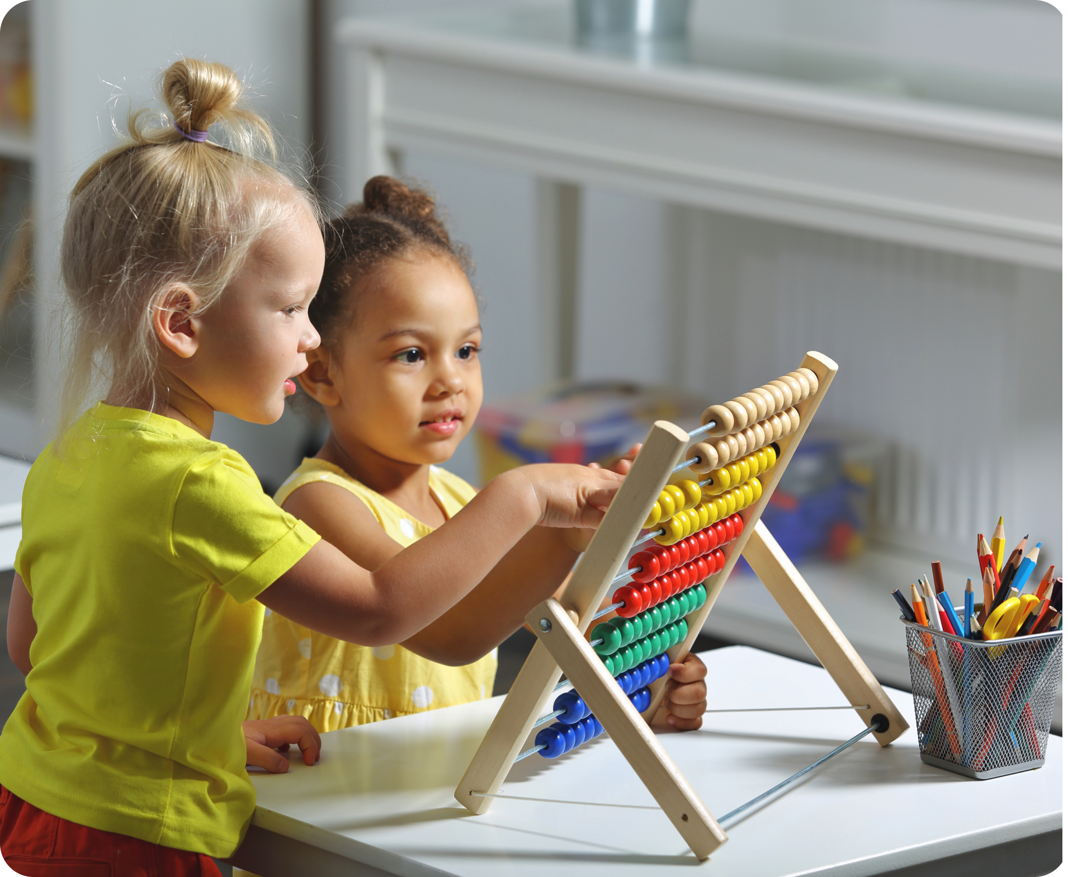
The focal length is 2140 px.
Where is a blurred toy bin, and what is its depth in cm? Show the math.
Position in the image: (576, 423)
Edge pixels: (477, 440), (706, 402)
Apparent size = sqrt((706 - 477)**2 + (440 - 402)**2) = 232 px
True size ~ 31.0 cm
Depth = focal length * true size / apparent size = 2140 * 31.0 / 232 = 285.9 cm
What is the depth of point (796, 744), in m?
1.445
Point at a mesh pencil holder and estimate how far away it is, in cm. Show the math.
Position in the image: (983, 699)
Edge pixels: (910, 665), (1049, 730)
Apparent size = sqrt((1049 - 910)**2 + (730 - 665)**2) = 153 px
True size ~ 10.0 cm
Depth = focal length * true size / apparent size = 2140 * 10.0 / 153 = 139.9 cm
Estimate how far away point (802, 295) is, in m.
2.899
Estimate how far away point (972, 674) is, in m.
1.378
